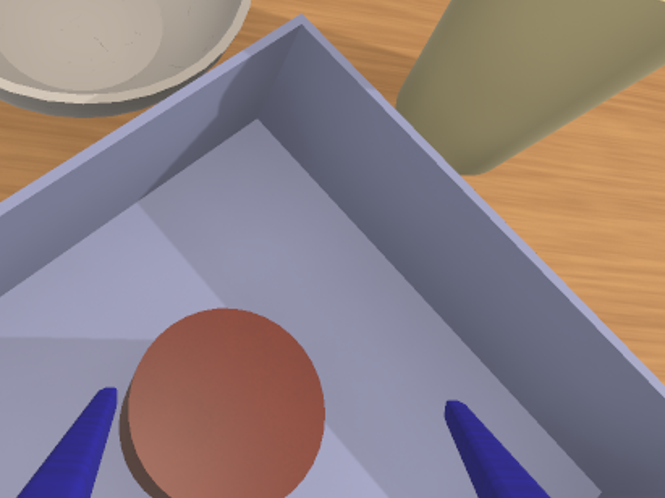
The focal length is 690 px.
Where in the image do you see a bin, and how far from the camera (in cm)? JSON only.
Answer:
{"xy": [157, 241], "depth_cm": 21.4}

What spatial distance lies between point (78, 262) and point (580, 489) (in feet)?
0.565

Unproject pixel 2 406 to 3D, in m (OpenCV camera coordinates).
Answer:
(-0.091, 0.044, 0.183)

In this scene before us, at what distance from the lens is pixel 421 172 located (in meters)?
0.199

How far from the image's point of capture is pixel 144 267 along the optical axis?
20.9 centimetres

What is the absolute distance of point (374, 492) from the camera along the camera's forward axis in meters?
0.211

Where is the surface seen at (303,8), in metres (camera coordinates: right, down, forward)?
(-0.012, -0.097, 0.270)

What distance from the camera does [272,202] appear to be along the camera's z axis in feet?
0.761

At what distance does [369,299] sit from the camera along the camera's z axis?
0.762 ft

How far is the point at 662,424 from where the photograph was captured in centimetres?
19.7

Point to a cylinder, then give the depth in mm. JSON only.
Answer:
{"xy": [222, 414], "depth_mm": 165}

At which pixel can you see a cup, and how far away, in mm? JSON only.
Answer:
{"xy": [571, 4], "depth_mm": 175}

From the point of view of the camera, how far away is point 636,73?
0.643 feet

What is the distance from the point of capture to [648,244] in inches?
11.19
